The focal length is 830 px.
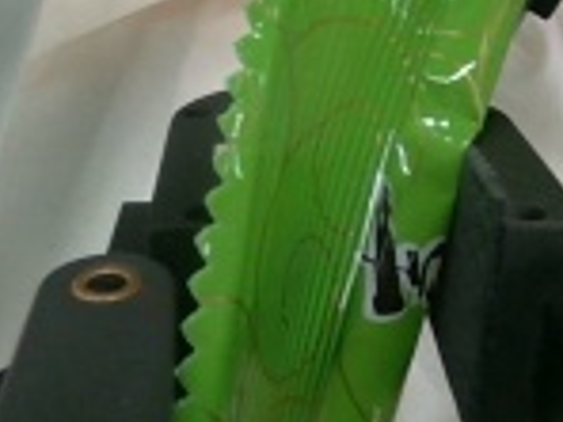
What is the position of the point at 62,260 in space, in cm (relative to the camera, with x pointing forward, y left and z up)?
(27.0, 7.1, -1.6)

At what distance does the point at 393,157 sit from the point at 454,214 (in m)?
0.010

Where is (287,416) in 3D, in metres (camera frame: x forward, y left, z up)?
(0.090, -0.001, -0.022)

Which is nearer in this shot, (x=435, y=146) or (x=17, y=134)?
(x=435, y=146)

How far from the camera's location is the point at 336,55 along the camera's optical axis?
0.280ft

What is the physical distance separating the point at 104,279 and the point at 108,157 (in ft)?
0.696

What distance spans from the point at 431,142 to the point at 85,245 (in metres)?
0.199

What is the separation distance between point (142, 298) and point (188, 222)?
0.014 m

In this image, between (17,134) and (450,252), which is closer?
(450,252)

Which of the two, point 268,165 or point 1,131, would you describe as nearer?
point 268,165

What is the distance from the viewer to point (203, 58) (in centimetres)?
30.0

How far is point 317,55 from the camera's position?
0.277ft

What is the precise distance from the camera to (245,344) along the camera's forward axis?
83mm

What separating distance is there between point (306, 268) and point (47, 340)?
3.0 centimetres

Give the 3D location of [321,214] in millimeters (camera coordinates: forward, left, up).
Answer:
(88, -4, 0)

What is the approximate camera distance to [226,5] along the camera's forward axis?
0.308 m

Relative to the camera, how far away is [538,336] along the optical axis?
3.28 inches

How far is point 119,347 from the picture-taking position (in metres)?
0.068

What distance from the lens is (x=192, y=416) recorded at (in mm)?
78

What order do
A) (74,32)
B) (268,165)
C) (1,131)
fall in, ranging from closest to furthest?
1. (268,165)
2. (1,131)
3. (74,32)

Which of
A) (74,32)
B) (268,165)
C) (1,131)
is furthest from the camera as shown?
(74,32)

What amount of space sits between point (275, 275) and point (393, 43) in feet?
0.090

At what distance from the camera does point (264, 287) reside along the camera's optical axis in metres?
0.085
